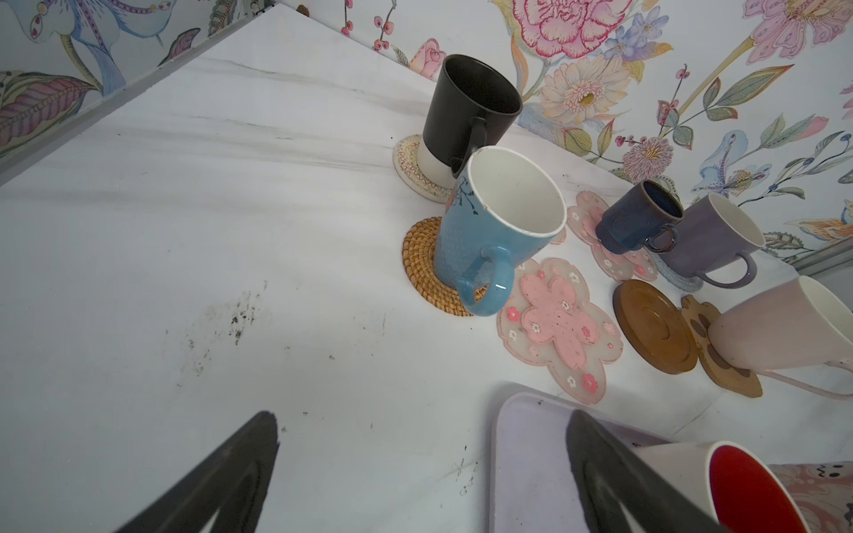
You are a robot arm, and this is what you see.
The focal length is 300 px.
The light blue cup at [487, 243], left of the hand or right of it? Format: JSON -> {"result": "right"}
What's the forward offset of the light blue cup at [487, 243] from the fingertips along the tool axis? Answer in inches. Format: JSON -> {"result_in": 5.0}
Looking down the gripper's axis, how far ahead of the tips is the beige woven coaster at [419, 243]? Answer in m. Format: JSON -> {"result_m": 0.211}
